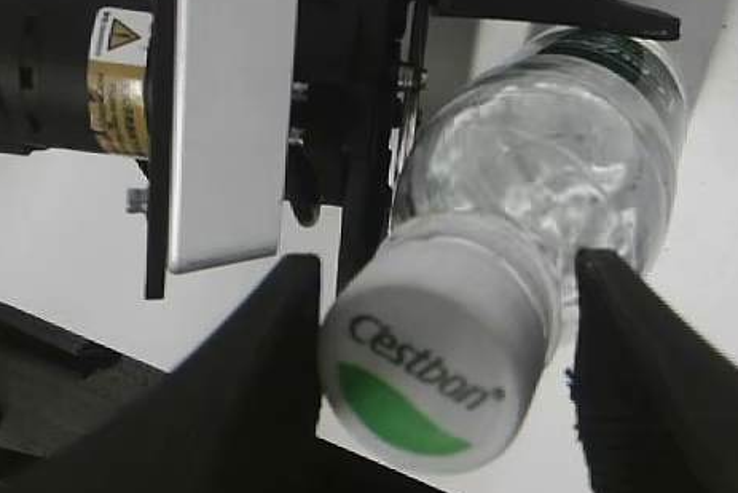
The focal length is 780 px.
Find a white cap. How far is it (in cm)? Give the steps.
Location: (434, 340)
Edges: (399, 465), (464, 238)
Size in the image = √((464 - 399)² + (465 - 238)²) = 236 px
Real size ≈ 3.2 cm
Distance from the camera = focal length × real size / size in the image = 780 × 3.2 / 236 = 10.6 cm
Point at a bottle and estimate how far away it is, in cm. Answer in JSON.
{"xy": [547, 161], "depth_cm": 15.3}
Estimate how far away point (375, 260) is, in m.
0.111
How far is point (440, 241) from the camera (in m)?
0.110
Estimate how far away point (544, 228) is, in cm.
14.9
